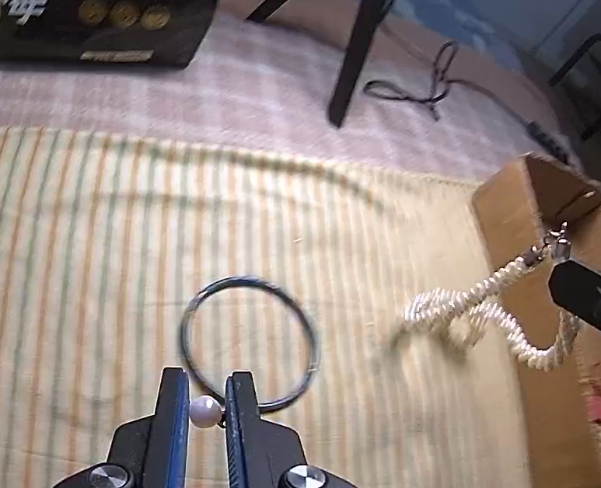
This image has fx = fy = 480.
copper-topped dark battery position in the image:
Not in the image.
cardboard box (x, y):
512,207
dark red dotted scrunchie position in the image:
Dark red dotted scrunchie not visible.
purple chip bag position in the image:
Not in view.
